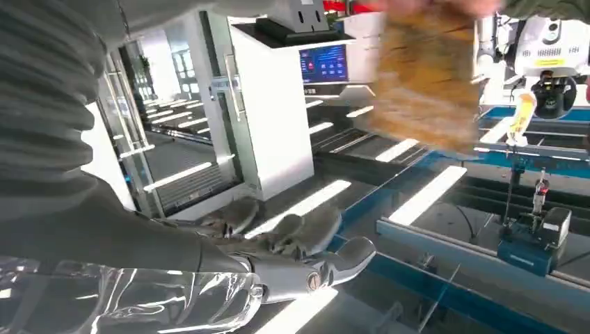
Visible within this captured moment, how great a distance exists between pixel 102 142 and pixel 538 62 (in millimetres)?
3392

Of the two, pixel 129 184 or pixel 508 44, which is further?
pixel 129 184

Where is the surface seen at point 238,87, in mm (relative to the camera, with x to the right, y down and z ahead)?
(-625, -895, 3272)

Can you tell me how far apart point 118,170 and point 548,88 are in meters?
3.477

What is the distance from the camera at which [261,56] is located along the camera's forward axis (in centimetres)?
335.2

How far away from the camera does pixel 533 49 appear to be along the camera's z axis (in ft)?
4.768

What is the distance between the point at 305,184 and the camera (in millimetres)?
4184

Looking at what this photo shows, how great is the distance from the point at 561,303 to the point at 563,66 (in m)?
1.369

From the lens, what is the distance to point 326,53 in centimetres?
832.6

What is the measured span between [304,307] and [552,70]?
6.248ft

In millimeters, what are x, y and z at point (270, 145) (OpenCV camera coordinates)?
(-308, -296, 3659)

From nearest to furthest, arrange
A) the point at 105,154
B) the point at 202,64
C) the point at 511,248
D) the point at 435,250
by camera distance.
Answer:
the point at 511,248 < the point at 435,250 < the point at 105,154 < the point at 202,64

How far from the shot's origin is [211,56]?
145.22 inches

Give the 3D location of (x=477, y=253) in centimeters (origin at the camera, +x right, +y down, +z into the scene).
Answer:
(125.2, 58.0, 205.2)

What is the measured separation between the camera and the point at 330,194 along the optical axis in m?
3.406

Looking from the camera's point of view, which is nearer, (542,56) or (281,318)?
(542,56)

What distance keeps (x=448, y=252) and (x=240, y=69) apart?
258.4 cm

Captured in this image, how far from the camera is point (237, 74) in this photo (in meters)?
3.211

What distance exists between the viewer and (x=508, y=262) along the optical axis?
1.809m

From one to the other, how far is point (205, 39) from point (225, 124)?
41.40 inches

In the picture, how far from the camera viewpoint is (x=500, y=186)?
314.3cm

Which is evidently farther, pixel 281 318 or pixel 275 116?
pixel 275 116

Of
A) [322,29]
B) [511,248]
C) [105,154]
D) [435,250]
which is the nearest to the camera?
[322,29]
